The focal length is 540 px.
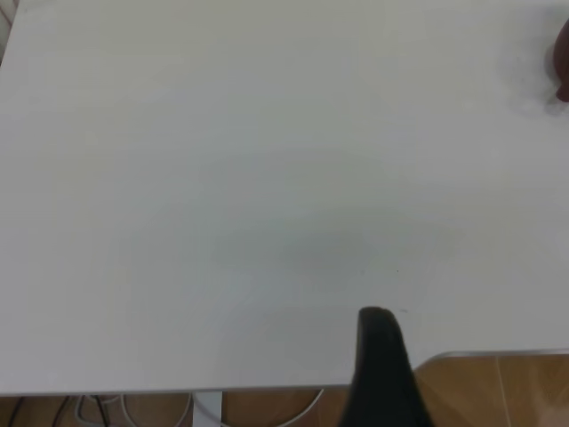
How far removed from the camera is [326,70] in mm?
599

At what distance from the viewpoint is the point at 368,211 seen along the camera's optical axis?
52.4cm

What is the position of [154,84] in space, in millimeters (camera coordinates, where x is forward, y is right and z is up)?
(599, -149, 149)

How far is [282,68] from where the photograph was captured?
0.60m

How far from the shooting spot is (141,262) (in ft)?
1.67

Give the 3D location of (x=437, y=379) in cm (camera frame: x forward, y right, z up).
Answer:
(133.6, 35.8, -38.9)

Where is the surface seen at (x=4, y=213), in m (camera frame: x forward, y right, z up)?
(0.537, -0.279, 0.007)

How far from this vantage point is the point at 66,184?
54.8 centimetres

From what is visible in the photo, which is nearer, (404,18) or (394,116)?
(394,116)

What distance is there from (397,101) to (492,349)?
26.7 centimetres

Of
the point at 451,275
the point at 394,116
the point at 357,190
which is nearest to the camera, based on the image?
the point at 451,275

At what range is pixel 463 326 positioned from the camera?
474 millimetres

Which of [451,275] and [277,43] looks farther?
[277,43]

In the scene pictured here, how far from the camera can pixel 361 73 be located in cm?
59.5

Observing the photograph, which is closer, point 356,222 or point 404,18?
point 356,222

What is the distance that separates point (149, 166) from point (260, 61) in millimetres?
173

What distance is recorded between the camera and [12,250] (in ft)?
1.70

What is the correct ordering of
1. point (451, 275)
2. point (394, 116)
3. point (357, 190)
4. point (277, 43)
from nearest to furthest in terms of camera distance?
1. point (451, 275)
2. point (357, 190)
3. point (394, 116)
4. point (277, 43)

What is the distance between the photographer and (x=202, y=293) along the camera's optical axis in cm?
49.5

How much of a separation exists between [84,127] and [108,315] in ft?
0.69

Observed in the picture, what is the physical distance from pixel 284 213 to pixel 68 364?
232 mm

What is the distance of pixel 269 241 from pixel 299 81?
0.19 metres

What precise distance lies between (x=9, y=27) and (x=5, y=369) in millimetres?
407
